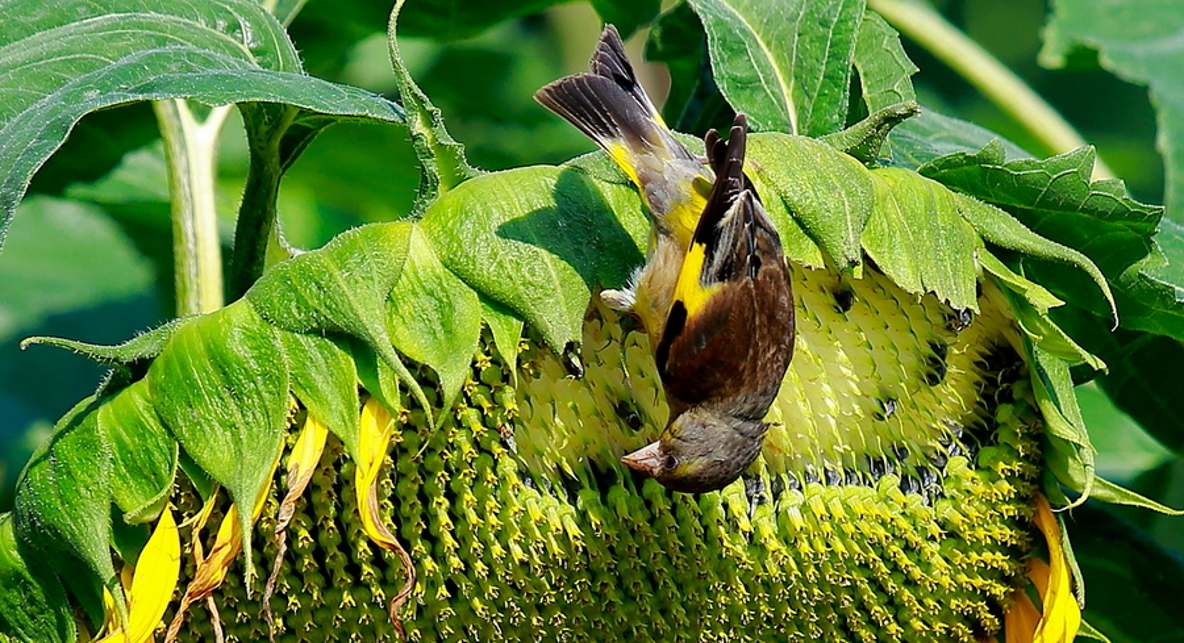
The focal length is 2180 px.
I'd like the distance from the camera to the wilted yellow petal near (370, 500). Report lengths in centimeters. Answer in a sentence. The wilted yellow petal near (370, 500) sits about 55.3 cm away.
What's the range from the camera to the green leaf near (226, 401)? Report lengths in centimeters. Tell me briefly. Close to 54.3 cm.
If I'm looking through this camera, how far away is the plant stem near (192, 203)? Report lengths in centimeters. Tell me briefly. 72.8 cm or so.
